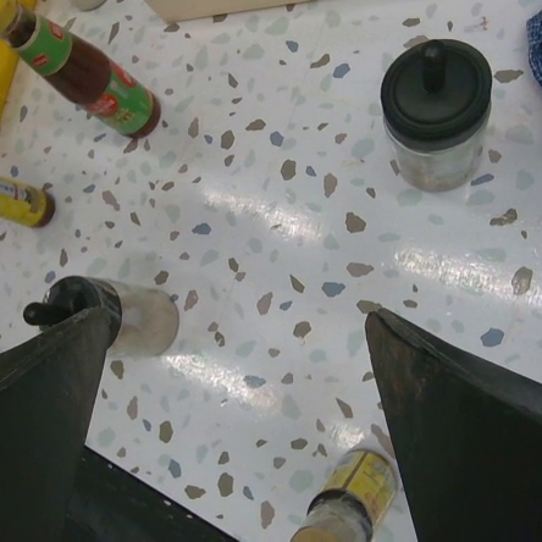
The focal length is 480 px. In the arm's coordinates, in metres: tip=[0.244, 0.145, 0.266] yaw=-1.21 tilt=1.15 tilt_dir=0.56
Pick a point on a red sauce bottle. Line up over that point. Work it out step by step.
Red sauce bottle: pixel (76, 66)
Spot straight below the gripper: (370, 347)
Error right in the image ≈ -0.199 m
Error up in the image ≈ 0.225 m
Image right, in the arm's axes = (cos(yaw), sin(yaw)) = (cos(-1.21), sin(-1.21)) = (0.353, -0.936)
Image up, in the arm's axes = (-sin(yaw), cos(yaw)) = (0.936, 0.353)
Move = error right * image right + error up * image up = -0.199 * (0.353, -0.936) + 0.225 * (0.936, 0.353) = (0.140, 0.266) m
Goal = tip + move = (0.244, 0.145) + (0.140, 0.266) = (0.384, 0.411) m
Distance to move = sqrt(0.140^2 + 0.266^2) = 0.301 m
Lined up already (within 0.02 m)? 0.301 >= 0.02, so no
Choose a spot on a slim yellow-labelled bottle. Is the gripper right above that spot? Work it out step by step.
Slim yellow-labelled bottle: pixel (7, 199)
Spot straight below the gripper: (370, 347)
Error right in the image ≈ -0.331 m
Error up in the image ≈ 0.148 m
Image right, in the arm's axes = (cos(yaw), sin(yaw)) = (cos(-1.21), sin(-1.21)) = (0.353, -0.936)
Image up, in the arm's axes = (-sin(yaw), cos(yaw)) = (0.936, 0.353)
Move = error right * image right + error up * image up = -0.331 * (0.353, -0.936) + 0.148 * (0.936, 0.353) = (0.022, 0.362) m
Goal = tip + move = (0.244, 0.145) + (0.022, 0.362) = (0.266, 0.507) m
Distance to move = sqrt(0.022^2 + 0.362^2) = 0.363 m
Lined up (within 0.02 m)? 0.363 >= 0.02, so no
